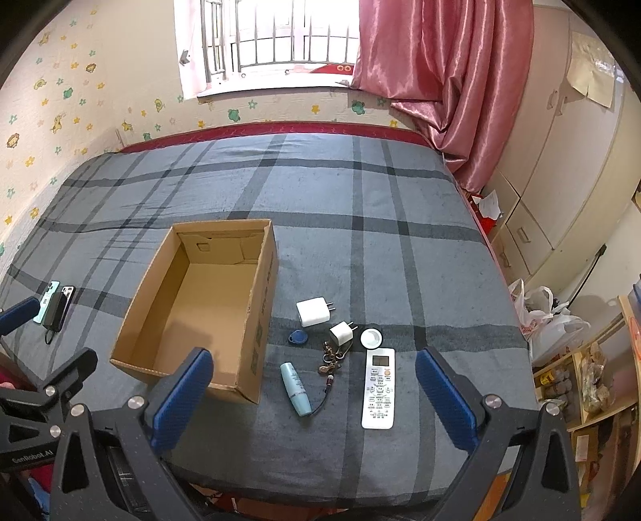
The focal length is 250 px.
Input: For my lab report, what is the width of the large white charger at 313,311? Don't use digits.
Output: six centimetres
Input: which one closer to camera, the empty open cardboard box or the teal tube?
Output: the teal tube
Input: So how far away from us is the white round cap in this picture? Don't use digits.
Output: thirty-eight centimetres
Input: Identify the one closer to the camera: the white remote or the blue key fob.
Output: the white remote
